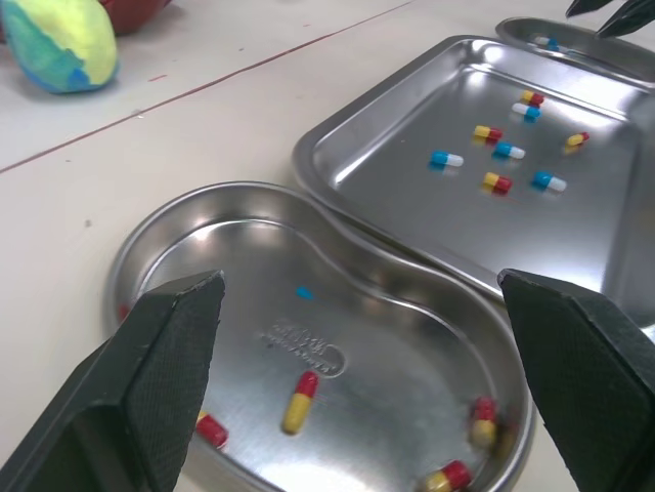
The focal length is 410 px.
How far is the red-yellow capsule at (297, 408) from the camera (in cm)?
15.4
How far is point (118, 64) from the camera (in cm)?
28.3
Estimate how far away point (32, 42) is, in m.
0.247
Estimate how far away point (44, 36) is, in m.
0.246
